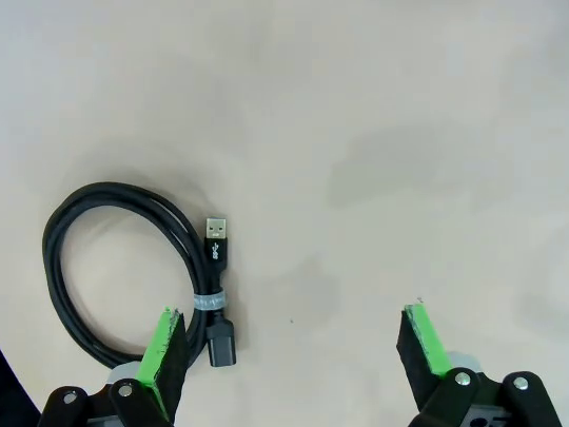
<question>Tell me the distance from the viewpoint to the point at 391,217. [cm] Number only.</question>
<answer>22.6</answer>
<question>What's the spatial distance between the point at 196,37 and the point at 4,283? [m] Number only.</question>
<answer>0.269</answer>
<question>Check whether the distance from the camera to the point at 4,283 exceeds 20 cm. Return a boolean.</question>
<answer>true</answer>
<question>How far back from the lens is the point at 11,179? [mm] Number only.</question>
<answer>260</answer>
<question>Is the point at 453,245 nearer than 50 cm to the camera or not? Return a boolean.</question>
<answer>true</answer>
